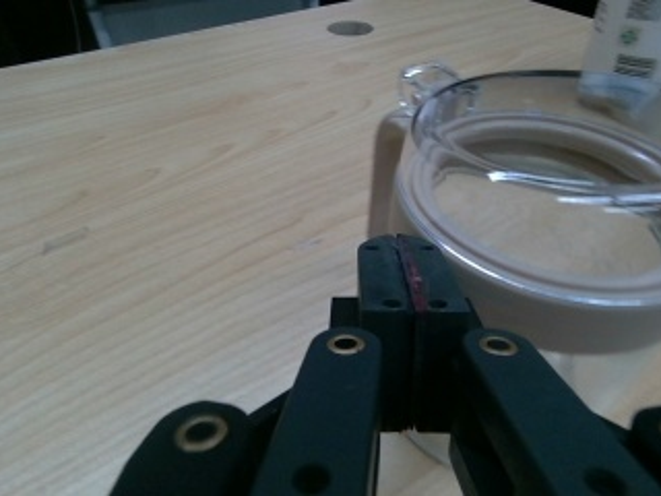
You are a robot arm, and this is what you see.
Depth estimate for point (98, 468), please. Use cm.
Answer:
15.5 centimeters.
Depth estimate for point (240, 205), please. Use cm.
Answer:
25.8 centimeters.
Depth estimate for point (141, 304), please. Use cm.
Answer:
20.7 centimeters.
